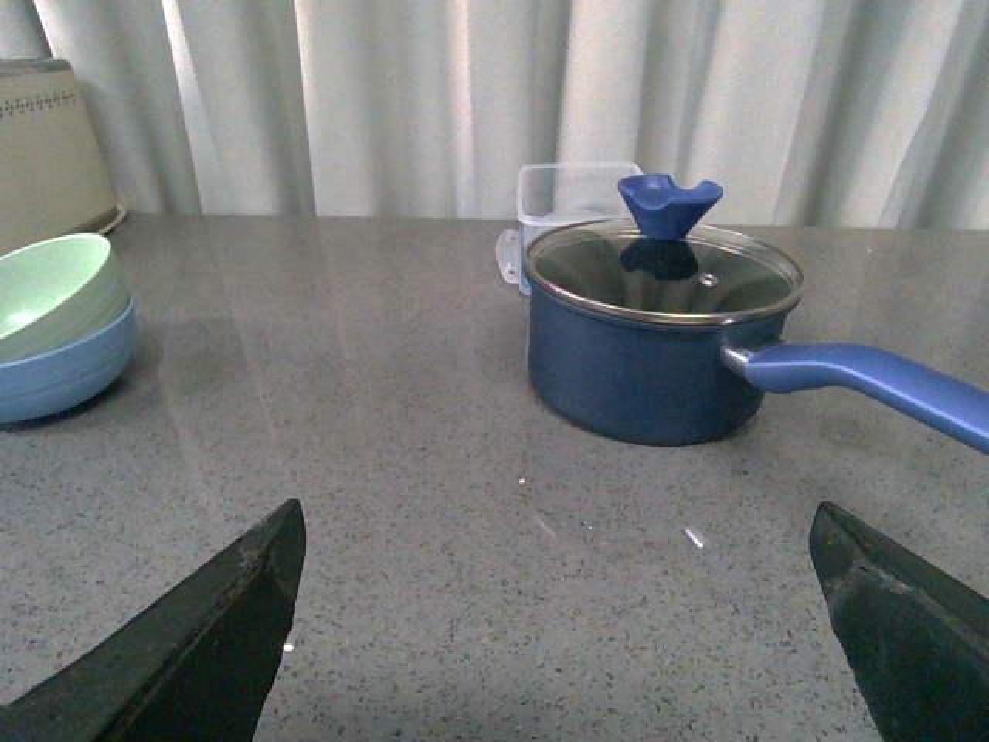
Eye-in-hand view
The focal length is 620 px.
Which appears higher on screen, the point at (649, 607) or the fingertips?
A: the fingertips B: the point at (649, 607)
A
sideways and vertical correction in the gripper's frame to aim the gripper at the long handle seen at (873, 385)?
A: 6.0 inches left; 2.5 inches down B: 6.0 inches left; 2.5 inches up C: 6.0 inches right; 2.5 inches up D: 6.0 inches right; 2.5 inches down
D
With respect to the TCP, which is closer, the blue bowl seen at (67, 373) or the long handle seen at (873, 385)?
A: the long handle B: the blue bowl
A
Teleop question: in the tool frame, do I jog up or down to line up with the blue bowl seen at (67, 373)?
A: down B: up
A
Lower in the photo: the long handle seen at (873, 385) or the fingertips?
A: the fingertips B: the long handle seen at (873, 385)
A
